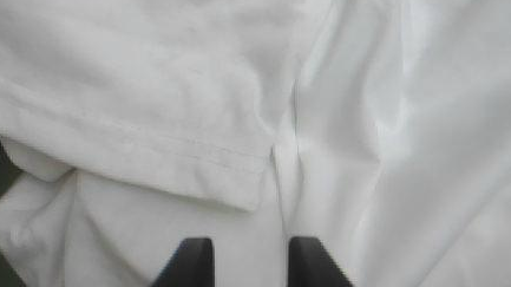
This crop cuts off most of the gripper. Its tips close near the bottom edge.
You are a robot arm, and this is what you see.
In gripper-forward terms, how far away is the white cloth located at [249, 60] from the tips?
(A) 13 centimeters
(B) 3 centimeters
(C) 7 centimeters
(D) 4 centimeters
A
